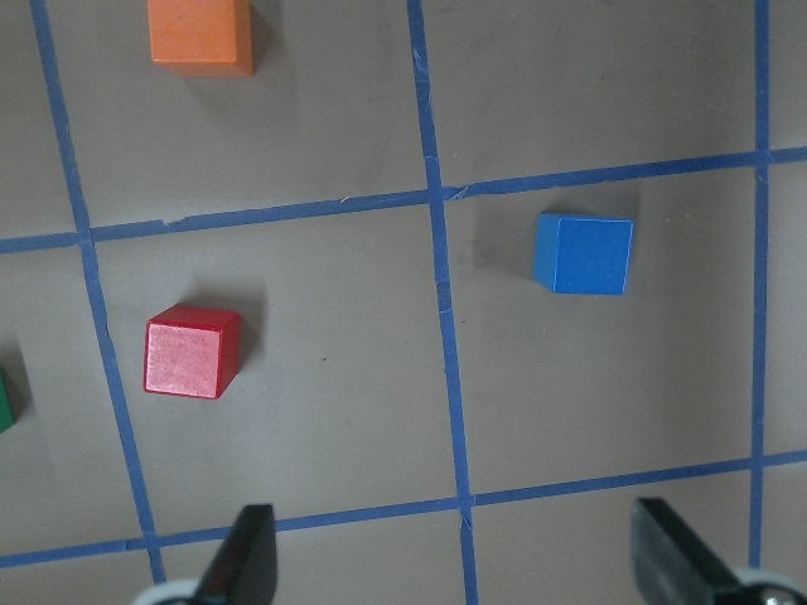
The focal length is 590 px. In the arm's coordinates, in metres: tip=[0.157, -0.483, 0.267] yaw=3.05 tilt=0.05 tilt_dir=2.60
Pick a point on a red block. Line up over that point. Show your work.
Red block: pixel (192, 340)
Going straight down, the gripper lands at: (405, 332)
Error right in the image ~ -0.137 m
Error up in the image ~ 0.007 m
Image right, in the arm's axes = (cos(yaw), sin(yaw)) = (cos(3.05), sin(3.05)) = (-0.996, 0.091)
Image up, in the arm's axes = (-sin(yaw), cos(yaw)) = (-0.091, -0.996)
Move = error right * image right + error up * image up = -0.137 * (-0.996, 0.091) + 0.007 * (-0.091, -0.996) = (0.136, -0.019) m
New position = tip + move = (0.157, -0.483) + (0.136, -0.019) = (0.293, -0.502) m
Distance to move = sqrt(0.136**2 + (-0.019)**2) = 0.137 m
Lined up to begin with (within 0.02 m)? 0.137 >= 0.02, so no
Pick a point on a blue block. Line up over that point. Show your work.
Blue block: pixel (581, 251)
Going straight down, the gripper lands at: (405, 332)
Error right in the image ~ 0.112 m
Error up in the image ~ 0.059 m
Image right, in the arm's axes = (cos(yaw), sin(yaw)) = (cos(3.05), sin(3.05)) = (-0.996, 0.091)
Image up, in the arm's axes = (-sin(yaw), cos(yaw)) = (-0.091, -0.996)
Move = error right * image right + error up * image up = 0.112 * (-0.996, 0.091) + 0.059 * (-0.091, -0.996) = (-0.117, -0.049) m
New position = tip + move = (0.157, -0.483) + (-0.117, -0.049) = (0.040, -0.532) m
Distance to move = sqrt((-0.117)**2 + (-0.049)**2) = 0.127 m
Lined up to begin with (within 0.02 m)? 0.127 >= 0.02, so no
